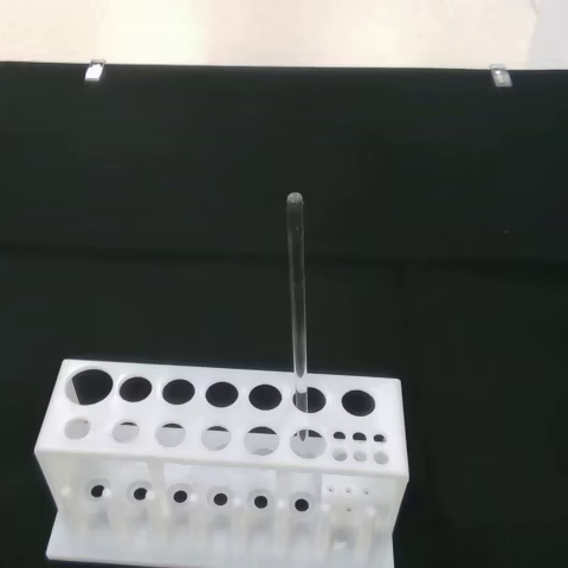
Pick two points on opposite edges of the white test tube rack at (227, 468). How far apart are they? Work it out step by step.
Actual size ~ 22.6 cm
Edges: (37, 458), (407, 479)
Apparent size = sqrt((407 - 37)**2 + (479 - 458)**2) = 371 px
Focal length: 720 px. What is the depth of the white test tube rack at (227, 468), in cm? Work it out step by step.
Distance from the camera = focal length * actual size / apparent size = 720 * 22.6 / 371 = 43.9 cm
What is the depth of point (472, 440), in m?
0.544
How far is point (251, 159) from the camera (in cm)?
78.3
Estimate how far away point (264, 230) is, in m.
0.705
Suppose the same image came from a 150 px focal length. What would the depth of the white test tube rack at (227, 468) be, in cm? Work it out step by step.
Distance from the camera = focal length * actual size / apparent size = 150 * 22.6 / 371 = 9.1 cm
